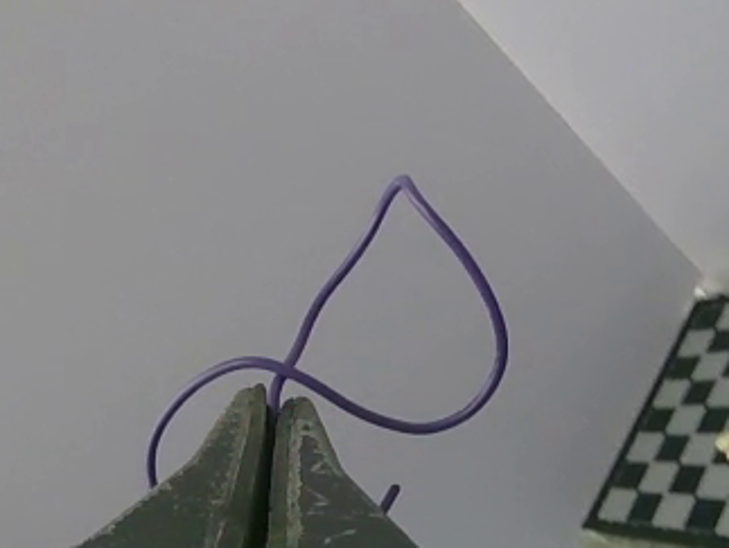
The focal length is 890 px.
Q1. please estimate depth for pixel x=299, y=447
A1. 113 mm

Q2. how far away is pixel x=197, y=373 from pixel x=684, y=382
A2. 535 mm

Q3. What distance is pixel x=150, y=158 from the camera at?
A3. 762 mm

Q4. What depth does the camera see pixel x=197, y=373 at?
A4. 755 mm

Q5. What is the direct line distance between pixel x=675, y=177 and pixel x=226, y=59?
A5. 519 mm

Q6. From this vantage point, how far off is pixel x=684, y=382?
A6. 969 mm

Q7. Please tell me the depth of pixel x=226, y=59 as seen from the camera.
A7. 816 mm

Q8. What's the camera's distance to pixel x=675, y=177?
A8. 1009 mm

